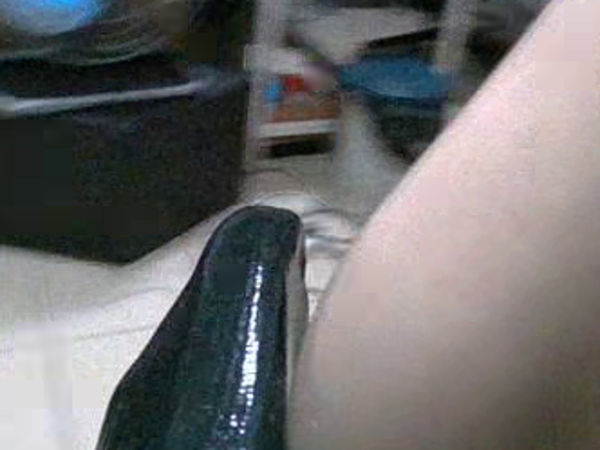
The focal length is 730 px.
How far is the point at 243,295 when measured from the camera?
0.229 ft

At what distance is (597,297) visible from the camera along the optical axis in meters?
0.060

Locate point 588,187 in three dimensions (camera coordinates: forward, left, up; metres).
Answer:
(0.059, -0.023, 0.003)

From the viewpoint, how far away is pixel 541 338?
0.202ft

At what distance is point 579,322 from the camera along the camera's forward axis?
0.061 metres

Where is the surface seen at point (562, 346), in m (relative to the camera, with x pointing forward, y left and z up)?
(0.062, -0.022, -0.010)

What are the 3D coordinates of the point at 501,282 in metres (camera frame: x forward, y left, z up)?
(0.062, -0.017, -0.005)

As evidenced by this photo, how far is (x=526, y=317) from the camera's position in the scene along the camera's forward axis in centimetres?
6.1

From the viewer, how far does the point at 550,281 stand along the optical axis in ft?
0.199

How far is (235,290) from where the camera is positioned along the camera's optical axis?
0.233 ft

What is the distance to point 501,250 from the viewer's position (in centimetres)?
6.2

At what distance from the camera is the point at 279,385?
62 millimetres
